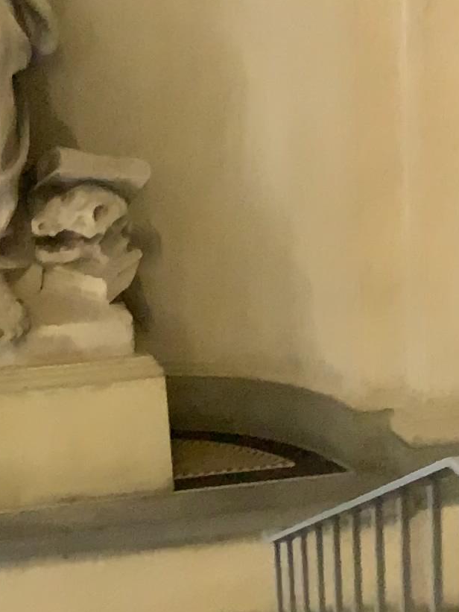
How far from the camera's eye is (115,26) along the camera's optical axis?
4.97 meters

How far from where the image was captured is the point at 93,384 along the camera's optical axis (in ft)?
13.5

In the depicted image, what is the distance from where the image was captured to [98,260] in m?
4.23

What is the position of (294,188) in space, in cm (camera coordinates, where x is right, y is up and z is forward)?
(24, 43, 447)

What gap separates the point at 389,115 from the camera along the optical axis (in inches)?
162

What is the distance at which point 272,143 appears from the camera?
4.53 m

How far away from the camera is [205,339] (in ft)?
16.4

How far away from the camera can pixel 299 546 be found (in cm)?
206

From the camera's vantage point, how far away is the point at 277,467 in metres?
4.54

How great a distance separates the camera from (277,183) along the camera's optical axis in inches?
179
